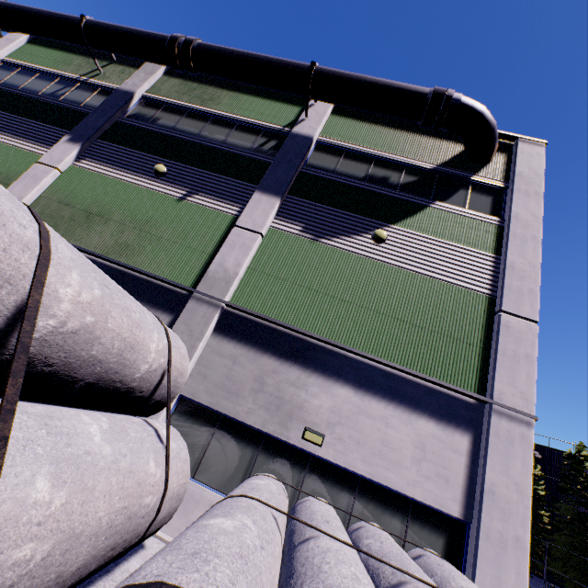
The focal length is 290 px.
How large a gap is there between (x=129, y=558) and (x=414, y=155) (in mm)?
13335

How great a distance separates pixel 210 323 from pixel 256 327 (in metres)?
1.22

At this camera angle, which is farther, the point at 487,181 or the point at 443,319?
the point at 487,181

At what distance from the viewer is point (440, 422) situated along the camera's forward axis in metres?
6.91

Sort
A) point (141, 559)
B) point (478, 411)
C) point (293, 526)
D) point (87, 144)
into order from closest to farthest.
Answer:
1. point (293, 526)
2. point (141, 559)
3. point (478, 411)
4. point (87, 144)

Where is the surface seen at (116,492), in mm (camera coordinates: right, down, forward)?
(-2070, 2316, 3424)

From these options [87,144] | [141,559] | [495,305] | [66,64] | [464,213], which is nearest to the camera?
[141,559]

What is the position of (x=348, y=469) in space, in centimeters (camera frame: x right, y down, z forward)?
(122, 391, 657)

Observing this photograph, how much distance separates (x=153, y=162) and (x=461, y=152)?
1141 cm

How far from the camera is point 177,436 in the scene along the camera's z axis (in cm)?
582

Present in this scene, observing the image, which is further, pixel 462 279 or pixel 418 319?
pixel 462 279

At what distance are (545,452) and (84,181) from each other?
4739 cm

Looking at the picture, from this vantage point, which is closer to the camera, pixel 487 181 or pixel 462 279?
pixel 462 279

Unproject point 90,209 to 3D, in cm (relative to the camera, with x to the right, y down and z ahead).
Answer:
(-685, -283, 989)

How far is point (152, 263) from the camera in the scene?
8.94m

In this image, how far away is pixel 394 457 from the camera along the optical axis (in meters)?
6.61

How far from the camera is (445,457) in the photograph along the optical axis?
21.7ft

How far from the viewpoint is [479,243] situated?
359 inches

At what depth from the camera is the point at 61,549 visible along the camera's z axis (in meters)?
2.65

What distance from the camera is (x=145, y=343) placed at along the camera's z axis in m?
4.76

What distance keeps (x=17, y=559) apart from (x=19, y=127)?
621 inches

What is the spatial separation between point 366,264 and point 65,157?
1141 centimetres

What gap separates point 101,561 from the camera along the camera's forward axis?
347 cm
